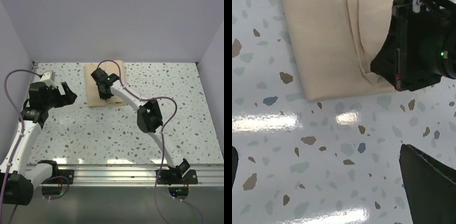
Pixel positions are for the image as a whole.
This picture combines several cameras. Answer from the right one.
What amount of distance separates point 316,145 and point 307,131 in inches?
0.87

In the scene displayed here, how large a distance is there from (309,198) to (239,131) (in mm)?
122

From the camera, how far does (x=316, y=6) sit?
365 mm

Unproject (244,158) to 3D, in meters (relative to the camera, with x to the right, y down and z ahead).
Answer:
(-0.119, 0.055, 0.329)

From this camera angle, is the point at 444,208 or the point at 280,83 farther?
the point at 280,83

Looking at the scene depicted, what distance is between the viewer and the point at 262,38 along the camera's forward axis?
0.360m

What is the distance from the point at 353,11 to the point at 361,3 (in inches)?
0.76

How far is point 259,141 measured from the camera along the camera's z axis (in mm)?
339

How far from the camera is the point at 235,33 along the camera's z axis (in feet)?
1.134

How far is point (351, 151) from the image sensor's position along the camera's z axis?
1.290 ft

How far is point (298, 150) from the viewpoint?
0.360 metres

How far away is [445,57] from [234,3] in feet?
0.889

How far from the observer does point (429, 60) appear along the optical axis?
273 millimetres

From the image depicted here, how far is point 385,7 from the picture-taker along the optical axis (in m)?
0.419

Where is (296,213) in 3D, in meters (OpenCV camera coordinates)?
(-0.059, 0.125, 0.346)

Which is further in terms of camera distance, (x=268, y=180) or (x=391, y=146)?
(x=391, y=146)

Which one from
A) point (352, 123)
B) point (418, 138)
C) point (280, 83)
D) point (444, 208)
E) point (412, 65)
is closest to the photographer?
point (444, 208)
